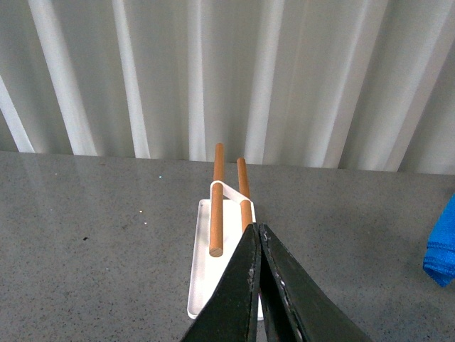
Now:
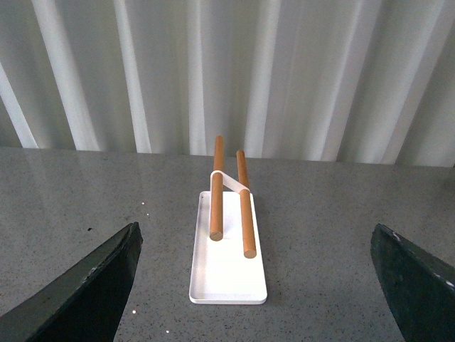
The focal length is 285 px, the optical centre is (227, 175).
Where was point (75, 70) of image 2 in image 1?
[73, 74]
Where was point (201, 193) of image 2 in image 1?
[200, 201]
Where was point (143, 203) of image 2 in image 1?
[141, 211]
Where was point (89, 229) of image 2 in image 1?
[84, 238]
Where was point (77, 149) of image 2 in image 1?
[75, 153]
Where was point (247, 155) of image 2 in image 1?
[247, 161]
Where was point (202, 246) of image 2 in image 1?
[201, 257]
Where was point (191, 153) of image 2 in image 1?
[191, 159]
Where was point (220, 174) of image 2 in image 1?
[221, 184]
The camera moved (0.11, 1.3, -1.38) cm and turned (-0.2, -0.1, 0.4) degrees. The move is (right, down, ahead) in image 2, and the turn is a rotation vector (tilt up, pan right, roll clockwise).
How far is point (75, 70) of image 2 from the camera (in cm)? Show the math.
Match in image 1: (73, 74)
Lens distortion: small
Corrected for the turn = (73, 74) rotated by (0.2, 0.1, -0.4) degrees = (73, 74)
Parallax in y = 74 - 70 = 4 px, too small to triangulate
Depth: about 61.0 cm
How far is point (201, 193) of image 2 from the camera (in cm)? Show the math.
Match in image 1: (200, 201)
Lens distortion: small
Corrected for the turn = (200, 201) rotated by (0.2, 0.1, -0.4) degrees = (201, 200)
Parallax in y = 200 - 193 = 7 px, too small to triangulate
Depth: about 58.7 cm
